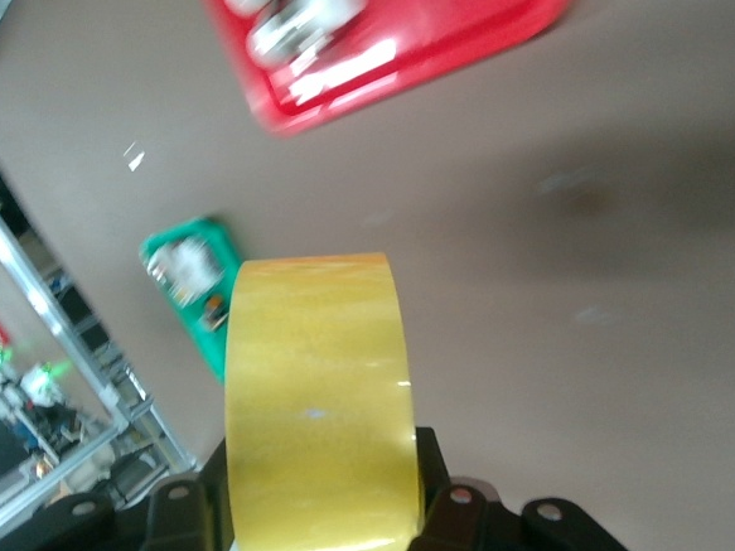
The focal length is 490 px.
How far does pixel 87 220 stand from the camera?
3.500ft

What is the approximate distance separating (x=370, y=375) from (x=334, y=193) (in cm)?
45.2

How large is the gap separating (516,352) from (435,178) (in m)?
0.205

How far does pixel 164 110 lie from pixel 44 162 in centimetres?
55.1

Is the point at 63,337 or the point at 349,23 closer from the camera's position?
the point at 349,23

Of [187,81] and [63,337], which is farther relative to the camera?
[63,337]

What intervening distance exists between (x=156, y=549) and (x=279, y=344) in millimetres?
55

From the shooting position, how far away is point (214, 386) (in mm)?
1110

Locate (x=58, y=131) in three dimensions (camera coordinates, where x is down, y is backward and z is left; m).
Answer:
(-0.275, -0.926, 0.591)

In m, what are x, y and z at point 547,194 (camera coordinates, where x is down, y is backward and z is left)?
(-0.068, -0.410, -0.152)

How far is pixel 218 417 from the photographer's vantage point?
120.5 centimetres

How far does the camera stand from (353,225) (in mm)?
571

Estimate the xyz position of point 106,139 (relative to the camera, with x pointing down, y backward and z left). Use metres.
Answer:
(-0.233, -0.828, 0.446)

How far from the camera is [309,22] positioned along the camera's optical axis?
1.342 feet

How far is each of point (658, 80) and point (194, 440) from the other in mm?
1461

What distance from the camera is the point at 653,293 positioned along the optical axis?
0.399 meters

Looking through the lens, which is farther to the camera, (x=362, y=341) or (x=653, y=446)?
(x=653, y=446)

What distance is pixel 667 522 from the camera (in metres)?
0.513

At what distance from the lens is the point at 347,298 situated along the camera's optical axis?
14.4 cm

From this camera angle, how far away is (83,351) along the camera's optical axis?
196.9 cm

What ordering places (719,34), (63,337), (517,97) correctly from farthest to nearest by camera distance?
(63,337) → (517,97) → (719,34)

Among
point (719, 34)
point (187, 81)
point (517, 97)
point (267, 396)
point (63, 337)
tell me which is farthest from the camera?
point (63, 337)

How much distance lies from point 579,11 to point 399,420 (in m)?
0.328
